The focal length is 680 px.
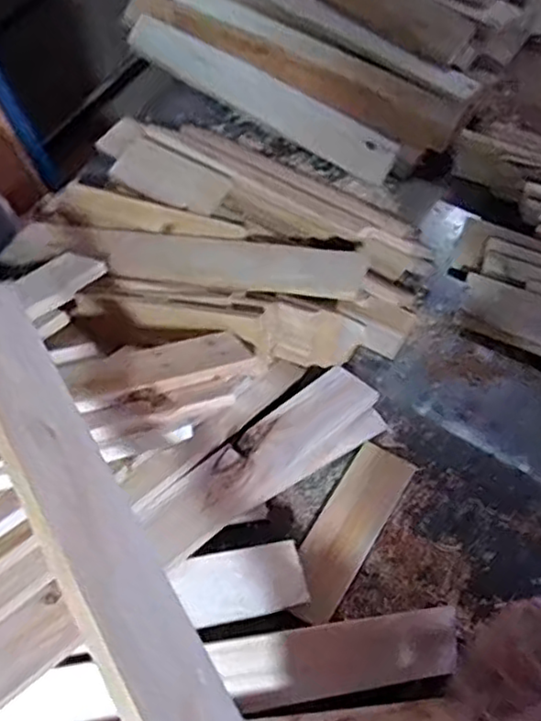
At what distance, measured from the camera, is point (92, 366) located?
2.187ft

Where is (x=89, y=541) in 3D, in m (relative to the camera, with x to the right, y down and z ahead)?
(-0.113, 0.115, 0.431)

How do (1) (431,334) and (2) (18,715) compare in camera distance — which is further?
(1) (431,334)

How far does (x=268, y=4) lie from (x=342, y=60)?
0.160m

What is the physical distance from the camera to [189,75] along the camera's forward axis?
112.9 cm

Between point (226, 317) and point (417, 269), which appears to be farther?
point (417, 269)

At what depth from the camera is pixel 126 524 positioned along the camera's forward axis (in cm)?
46.8

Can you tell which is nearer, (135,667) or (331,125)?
(135,667)

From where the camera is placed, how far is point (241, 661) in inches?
23.99

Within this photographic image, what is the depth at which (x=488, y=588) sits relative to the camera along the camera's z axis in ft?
2.278

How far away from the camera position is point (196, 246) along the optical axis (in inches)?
33.83

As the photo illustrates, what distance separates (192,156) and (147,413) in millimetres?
452

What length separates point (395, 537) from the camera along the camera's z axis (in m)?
0.742

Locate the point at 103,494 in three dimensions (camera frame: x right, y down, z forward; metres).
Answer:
(-0.114, 0.094, 0.476)

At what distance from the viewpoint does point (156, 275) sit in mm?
844

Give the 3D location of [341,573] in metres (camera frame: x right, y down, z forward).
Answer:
(0.079, 0.237, 0.727)

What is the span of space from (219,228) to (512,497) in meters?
0.482

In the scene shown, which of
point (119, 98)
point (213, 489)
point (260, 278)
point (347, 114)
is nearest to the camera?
point (213, 489)

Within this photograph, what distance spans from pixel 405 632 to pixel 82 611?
37.1 centimetres

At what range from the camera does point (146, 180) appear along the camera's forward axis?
969 millimetres

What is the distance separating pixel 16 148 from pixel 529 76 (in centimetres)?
74.1

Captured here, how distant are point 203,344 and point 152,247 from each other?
211 mm

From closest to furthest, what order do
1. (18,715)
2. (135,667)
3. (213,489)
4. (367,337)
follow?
(135,667), (18,715), (213,489), (367,337)
